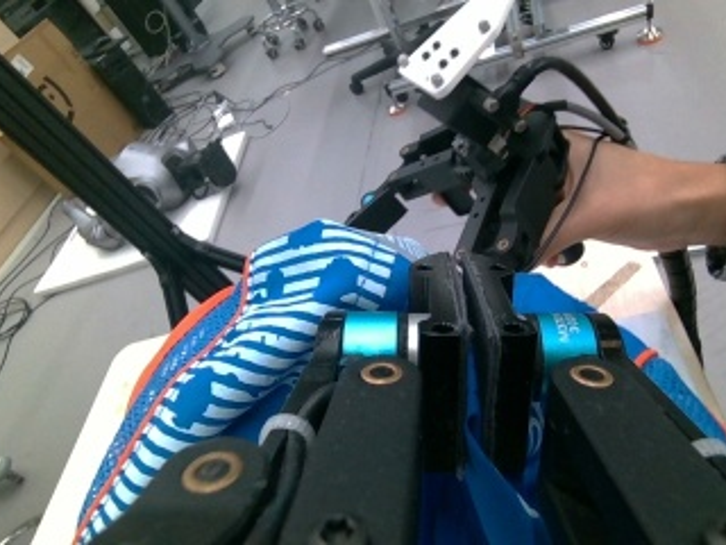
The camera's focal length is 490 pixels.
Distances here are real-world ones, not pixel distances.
Input: What distance separates point [277, 28] from point [214, 164]? Answer in a sentence.
Output: I get 1.36 metres.
Input: What's the distance between point [718, 103] and point [21, 328]? Tell me briefly.
Output: roughly 2.55 metres
Input: Where along the depth axis is point [718, 103], counting from the camera? Answer in a sentence.
Output: Point [718, 103] sits about 1.23 metres away.
Input: Estimate the distance between the camera and point [26, 337]. Tell me briefly.
Output: 2.02 metres from the camera.
